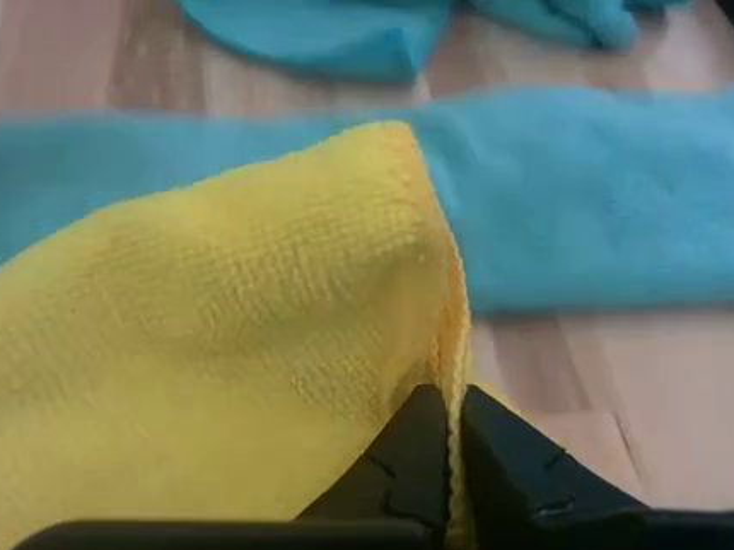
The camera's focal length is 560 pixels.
Operator: Left or right: which way does the blue cloth at pixel x=632, y=198 travel to reach the yellow towel at pixel x=163, y=376 in this shot?
Robot: left
Operator: With the camera as the reference point, is the yellow towel at pixel x=163, y=376 farther or closer than the blue cloth at pixel x=632, y=198?
Robot: closer
Operator: To get to the blue cloth at pixel x=632, y=198, what vertical direction in the photo does the yellow towel at pixel x=163, y=376 need to move in?
Robot: up
